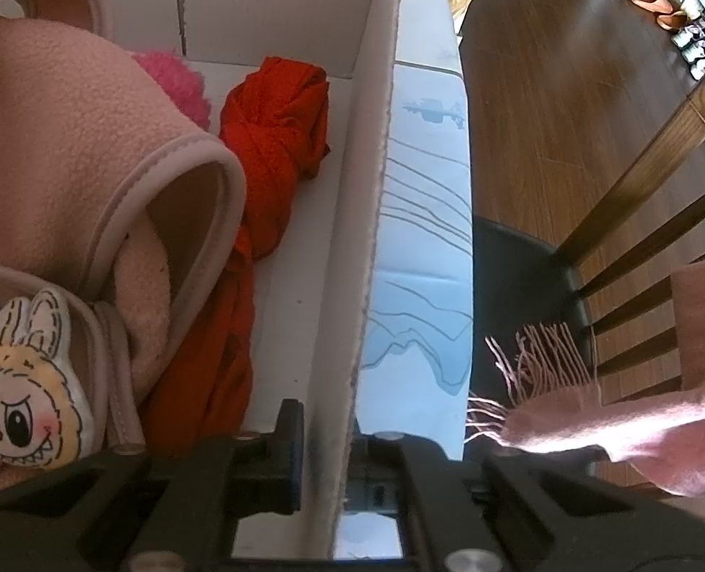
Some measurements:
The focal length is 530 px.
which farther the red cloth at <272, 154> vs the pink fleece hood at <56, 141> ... red cloth
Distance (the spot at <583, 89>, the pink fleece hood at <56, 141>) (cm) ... 168.1
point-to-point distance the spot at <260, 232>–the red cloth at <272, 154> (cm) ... 3.2
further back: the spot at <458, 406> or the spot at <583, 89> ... spot at <583, 89>
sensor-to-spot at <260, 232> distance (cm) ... 20.9
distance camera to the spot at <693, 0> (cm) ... 174.9
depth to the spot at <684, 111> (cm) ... 43.4
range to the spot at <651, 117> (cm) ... 151.0
